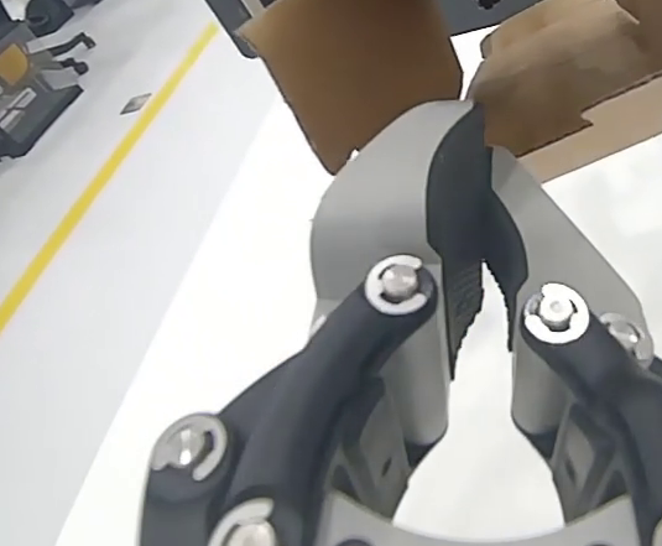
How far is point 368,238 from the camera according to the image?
0.335 feet

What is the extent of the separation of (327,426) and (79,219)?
2.353 metres

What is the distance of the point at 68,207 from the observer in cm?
236.1

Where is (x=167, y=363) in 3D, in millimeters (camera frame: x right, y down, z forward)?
(-134, 73, 561)

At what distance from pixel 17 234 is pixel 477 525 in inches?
94.18

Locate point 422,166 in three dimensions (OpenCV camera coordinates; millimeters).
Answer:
(16, -19, 104)

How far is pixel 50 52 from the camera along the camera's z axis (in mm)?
3407

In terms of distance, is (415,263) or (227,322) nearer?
(415,263)

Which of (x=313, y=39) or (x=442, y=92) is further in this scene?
(x=442, y=92)

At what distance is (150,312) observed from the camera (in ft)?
5.765

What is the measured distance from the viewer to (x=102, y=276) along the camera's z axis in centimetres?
197.5

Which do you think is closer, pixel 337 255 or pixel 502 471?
pixel 337 255

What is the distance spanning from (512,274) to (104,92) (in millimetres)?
3207

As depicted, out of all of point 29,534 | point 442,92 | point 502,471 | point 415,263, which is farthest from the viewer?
point 29,534

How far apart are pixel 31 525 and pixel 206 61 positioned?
190.0 cm

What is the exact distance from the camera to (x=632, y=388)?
74 millimetres

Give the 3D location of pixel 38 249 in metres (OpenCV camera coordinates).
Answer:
(-0.974, -0.091, 2.259)

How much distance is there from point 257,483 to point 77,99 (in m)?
3.352

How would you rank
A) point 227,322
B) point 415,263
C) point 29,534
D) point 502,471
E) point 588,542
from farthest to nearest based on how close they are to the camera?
point 29,534 > point 227,322 > point 502,471 > point 415,263 > point 588,542

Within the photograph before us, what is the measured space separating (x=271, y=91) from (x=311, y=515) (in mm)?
2312

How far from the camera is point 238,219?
639 mm

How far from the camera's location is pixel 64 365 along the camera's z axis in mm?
1790

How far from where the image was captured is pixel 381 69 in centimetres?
16.3
